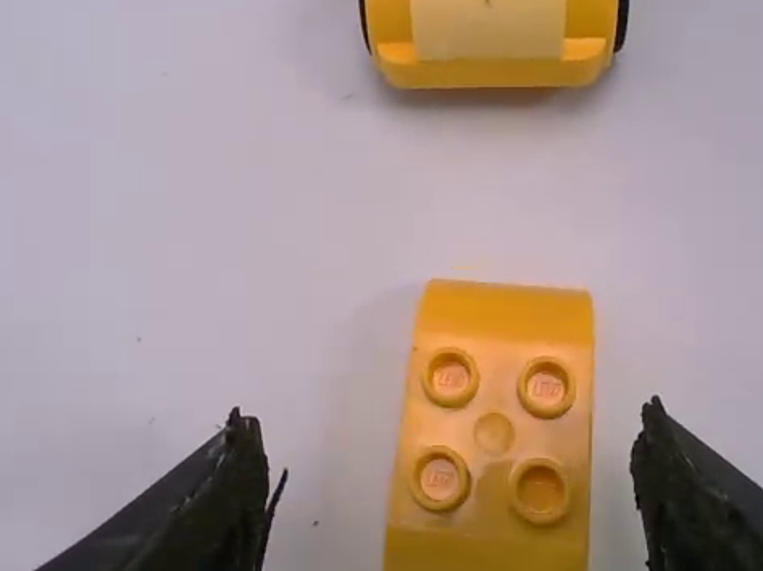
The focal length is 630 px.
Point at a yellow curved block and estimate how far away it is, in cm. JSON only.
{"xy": [487, 520], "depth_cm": 9.7}
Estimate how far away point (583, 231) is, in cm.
14.0
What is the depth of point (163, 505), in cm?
6.6
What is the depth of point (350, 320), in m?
0.137
